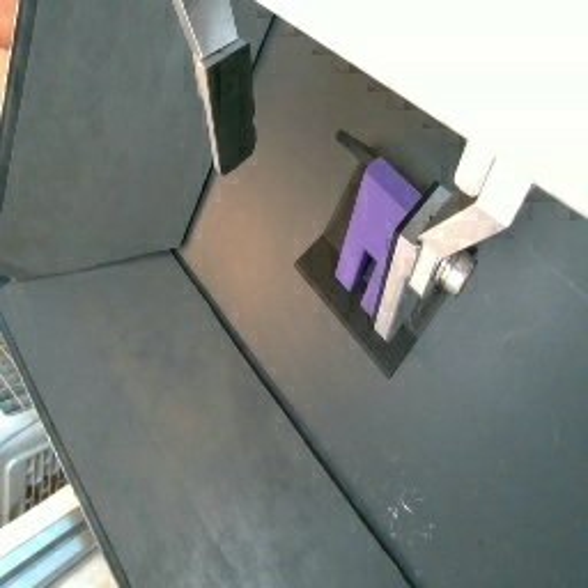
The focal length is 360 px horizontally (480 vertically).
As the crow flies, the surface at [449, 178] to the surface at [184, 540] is 0.36 m.
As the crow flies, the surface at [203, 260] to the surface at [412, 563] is 0.34 m.
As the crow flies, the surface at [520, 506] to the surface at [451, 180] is 0.22 m.
